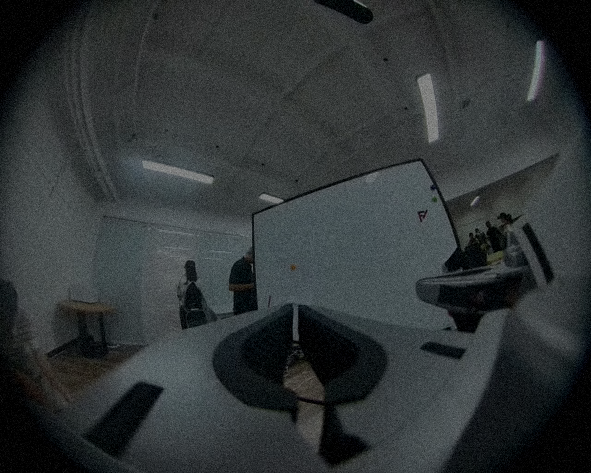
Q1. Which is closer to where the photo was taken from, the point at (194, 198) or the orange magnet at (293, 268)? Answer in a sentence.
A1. It's the orange magnet at (293, 268).

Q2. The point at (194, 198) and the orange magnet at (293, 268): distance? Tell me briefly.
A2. Roughly 11.8 feet.

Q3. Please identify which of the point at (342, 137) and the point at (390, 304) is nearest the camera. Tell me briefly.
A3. Closer: the point at (390, 304)

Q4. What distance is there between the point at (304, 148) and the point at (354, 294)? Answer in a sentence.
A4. They're about 10.8 feet apart.

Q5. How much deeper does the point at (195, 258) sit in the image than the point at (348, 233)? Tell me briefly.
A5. 6.8 feet.

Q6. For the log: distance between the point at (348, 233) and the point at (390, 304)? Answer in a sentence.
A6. That's roughly 1.4 feet.

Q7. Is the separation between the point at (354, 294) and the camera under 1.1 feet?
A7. No

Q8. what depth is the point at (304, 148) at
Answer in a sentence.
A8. The depth is 9.6 feet.

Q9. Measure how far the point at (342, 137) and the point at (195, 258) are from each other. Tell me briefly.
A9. 14.2 feet

